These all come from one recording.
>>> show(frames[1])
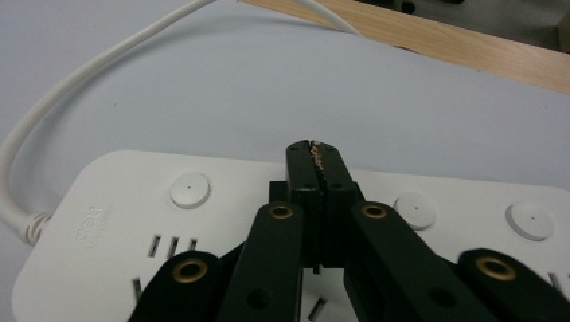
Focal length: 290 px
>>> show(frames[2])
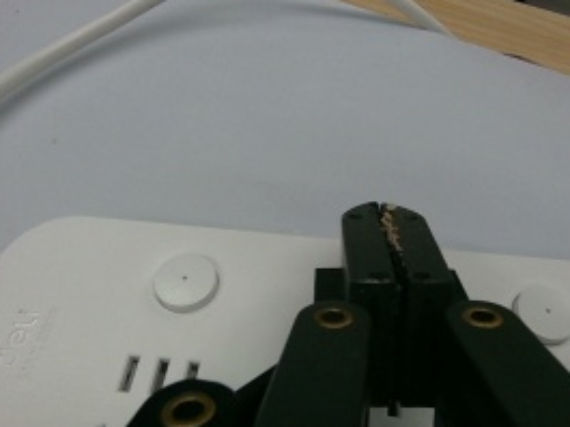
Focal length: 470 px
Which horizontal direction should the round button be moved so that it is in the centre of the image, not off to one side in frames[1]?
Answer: Right
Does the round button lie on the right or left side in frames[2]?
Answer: Left
